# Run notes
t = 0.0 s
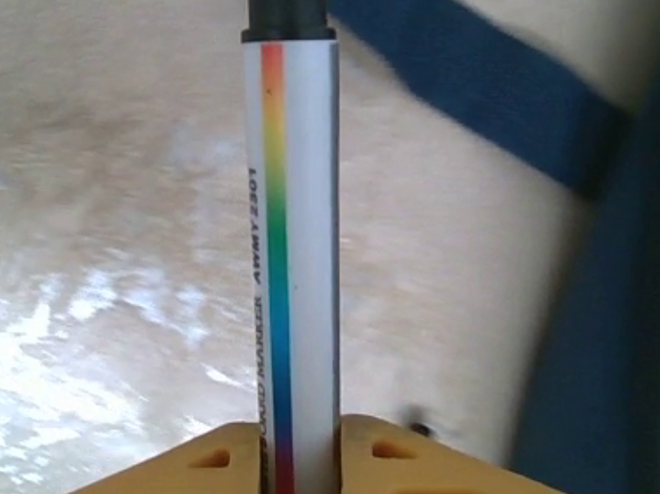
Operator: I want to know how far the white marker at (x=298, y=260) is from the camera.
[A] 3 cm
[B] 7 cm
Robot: B
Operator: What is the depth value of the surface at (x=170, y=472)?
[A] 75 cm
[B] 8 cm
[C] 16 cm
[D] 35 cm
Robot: B
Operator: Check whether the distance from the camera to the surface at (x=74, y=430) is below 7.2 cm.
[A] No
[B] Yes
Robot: A
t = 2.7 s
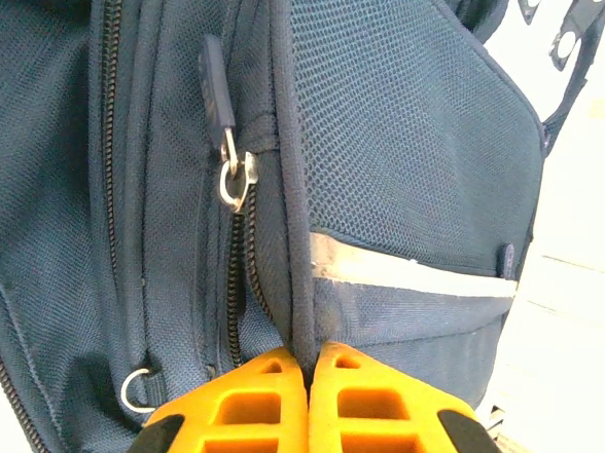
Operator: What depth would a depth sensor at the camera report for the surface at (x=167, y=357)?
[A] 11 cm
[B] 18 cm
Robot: A
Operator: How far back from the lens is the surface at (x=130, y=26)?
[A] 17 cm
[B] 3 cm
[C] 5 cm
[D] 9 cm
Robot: D
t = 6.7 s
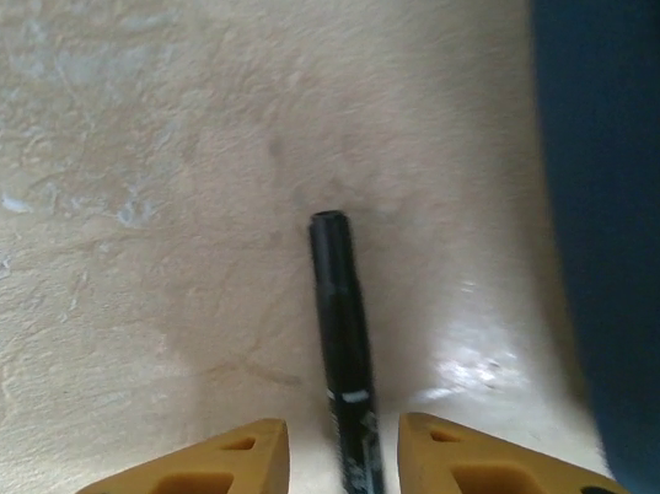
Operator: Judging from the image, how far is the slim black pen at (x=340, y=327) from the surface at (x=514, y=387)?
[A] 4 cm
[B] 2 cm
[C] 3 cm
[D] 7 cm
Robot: A
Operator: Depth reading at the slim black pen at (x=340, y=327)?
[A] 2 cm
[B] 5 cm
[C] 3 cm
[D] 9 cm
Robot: D
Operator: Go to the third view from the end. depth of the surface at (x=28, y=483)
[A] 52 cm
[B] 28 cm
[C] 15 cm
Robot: C
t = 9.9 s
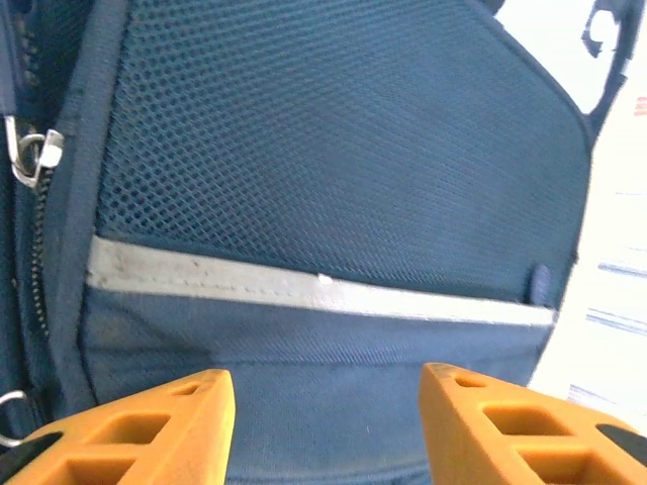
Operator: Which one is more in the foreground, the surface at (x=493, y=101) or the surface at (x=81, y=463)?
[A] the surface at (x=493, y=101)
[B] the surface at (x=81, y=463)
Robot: B
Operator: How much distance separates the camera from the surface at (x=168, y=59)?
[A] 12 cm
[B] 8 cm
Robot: B
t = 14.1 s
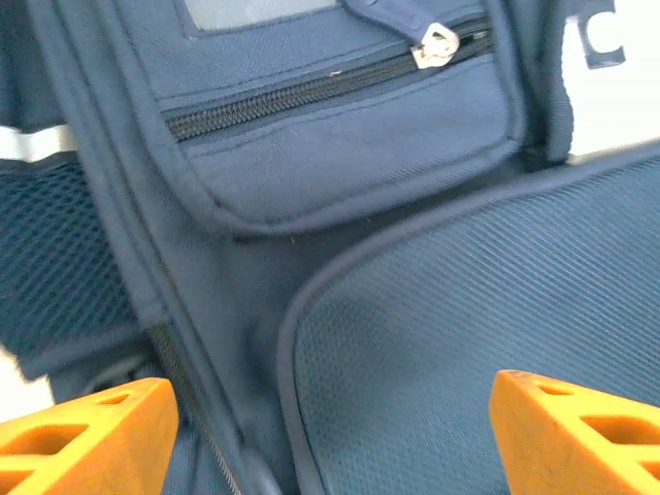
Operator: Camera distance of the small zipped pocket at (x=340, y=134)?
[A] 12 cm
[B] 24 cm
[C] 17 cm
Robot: A
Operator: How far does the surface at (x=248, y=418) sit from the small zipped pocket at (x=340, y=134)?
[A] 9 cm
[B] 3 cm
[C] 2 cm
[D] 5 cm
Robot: A
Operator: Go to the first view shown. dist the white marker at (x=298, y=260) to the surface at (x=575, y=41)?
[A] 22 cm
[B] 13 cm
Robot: B
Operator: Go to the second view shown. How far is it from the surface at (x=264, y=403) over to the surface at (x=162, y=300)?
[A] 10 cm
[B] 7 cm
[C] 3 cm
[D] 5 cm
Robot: D
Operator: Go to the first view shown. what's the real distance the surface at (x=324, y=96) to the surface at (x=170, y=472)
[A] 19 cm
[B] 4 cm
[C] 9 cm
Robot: B
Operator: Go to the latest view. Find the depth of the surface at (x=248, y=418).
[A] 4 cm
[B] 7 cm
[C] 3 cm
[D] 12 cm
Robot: D
